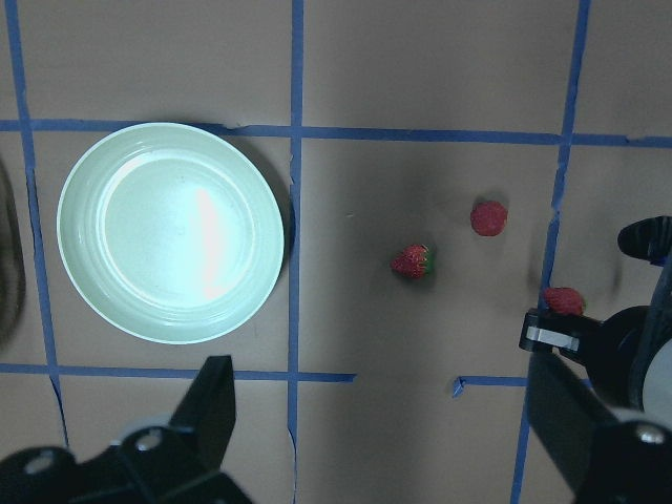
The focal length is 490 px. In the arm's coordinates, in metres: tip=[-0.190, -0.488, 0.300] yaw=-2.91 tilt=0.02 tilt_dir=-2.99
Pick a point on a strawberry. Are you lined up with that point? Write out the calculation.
Strawberry: at (412, 263)
Going straight down, the gripper lands at: (357, 225)
Offset right in the image ≈ 0.046 m
Offset up in the image ≈ -0.029 m
Image right, in the arm's axes = (cos(yaw), sin(yaw)) = (cos(-2.91), sin(-2.91)) = (-0.973, -0.230)
Image up, in the arm's axes = (-sin(yaw), cos(yaw)) = (0.230, -0.973)
Move = offset right × image right + offset up × image up = 0.046 × (-0.973, -0.230) + (-0.029) × (0.230, -0.973) = (-0.051, 0.018) m
Target = tip + move = (-0.190, -0.488) + (-0.051, 0.018) = (-0.241, -0.470) m
Distance to move = √((-0.051)² + 0.018²) = 0.054 m
Lined up (within 0.02 m)? 0.054 ≥ 0.02, so no
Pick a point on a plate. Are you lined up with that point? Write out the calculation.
Plate: at (171, 236)
Going straight down, the gripper lands at: (357, 225)
Offset right in the image ≈ -0.167 m
Offset up in the image ≈ -0.007 m
Image right, in the arm's axes = (cos(yaw), sin(yaw)) = (cos(-2.91), sin(-2.91)) = (-0.973, -0.230)
Image up, in the arm's axes = (-sin(yaw), cos(yaw)) = (0.230, -0.973)
Move = offset right × image right + offset up × image up = -0.167 × (-0.973, -0.230) + (-0.007) × (0.230, -0.973) = (0.161, 0.045) m
Target = tip + move = (-0.190, -0.488) + (0.161, 0.045) = (-0.029, -0.443) m
Distance to move = √(0.161² + 0.045²) = 0.167 m
Lined up (within 0.02 m)? 0.167 ≥ 0.02, so no
